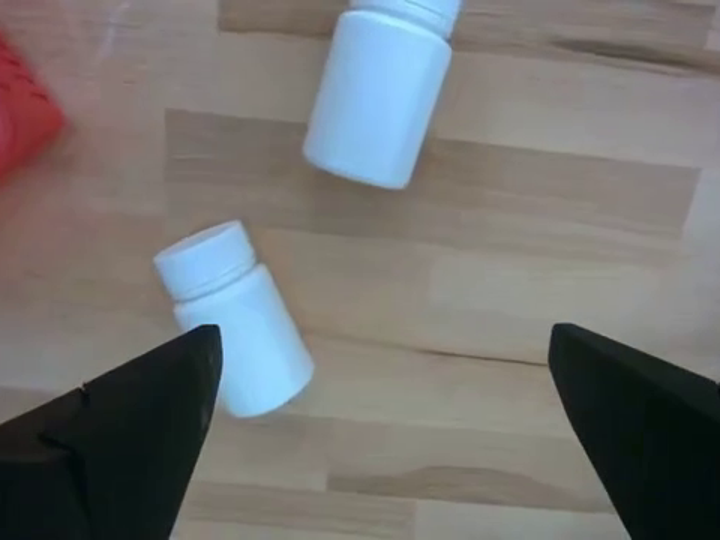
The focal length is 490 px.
### What's the spatial distance between point (228, 213) and point (338, 438)? [centimeters]
I get 11.9 centimetres.

### What's the spatial distance between point (80, 63) and point (440, 164)? [centimeters]
I get 14.4 centimetres.

### What's the spatial distance between point (180, 297) and point (146, 279)? [centimeters]
I get 4.2 centimetres.

### Range to point (180, 297)? [centimeters]
17.9 centimetres, roughly.

### Which is nearest the camera out of point (545, 399) and point (80, 63)?
Point (80, 63) is closer.

### Work out whether point (440, 164) or point (338, 438) is the more distant one.
It would be point (338, 438).

### How far away from the viewer does point (228, 213) sit? [centimeters]
The depth is 20.2 centimetres.

